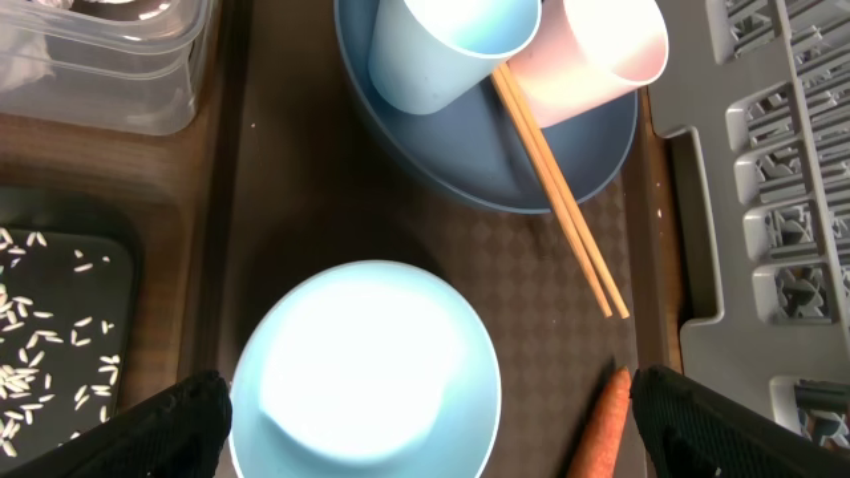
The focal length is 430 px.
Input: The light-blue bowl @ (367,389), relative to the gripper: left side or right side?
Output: The light-blue bowl @ (367,389) is positioned to the gripper's left.
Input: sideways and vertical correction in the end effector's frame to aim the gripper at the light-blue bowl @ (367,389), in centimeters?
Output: To center the light-blue bowl @ (367,389) on the tool axis, the gripper moves 3.1 cm left and 9.6 cm down.
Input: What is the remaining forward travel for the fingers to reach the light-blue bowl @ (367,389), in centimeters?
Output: Only counting the approach direction, the light-blue bowl @ (367,389) is forward of the fingertip plane by 9.6 cm.
